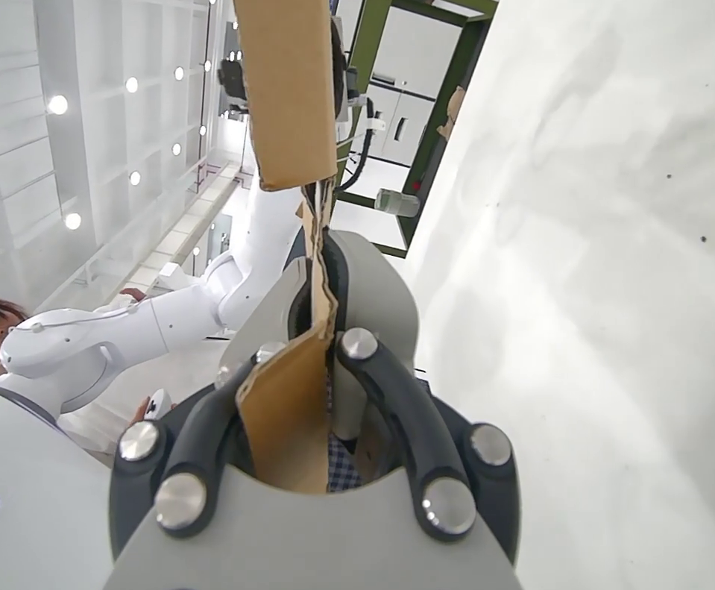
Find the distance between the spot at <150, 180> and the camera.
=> approx. 17.2 feet
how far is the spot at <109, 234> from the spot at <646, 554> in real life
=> approx. 19.7 feet
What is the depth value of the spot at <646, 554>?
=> approx. 0.6 feet
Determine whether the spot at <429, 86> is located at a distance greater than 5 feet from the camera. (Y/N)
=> N
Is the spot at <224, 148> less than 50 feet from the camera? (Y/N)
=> Y
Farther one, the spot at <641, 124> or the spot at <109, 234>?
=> the spot at <109, 234>
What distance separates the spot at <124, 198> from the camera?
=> approx. 15.8 feet
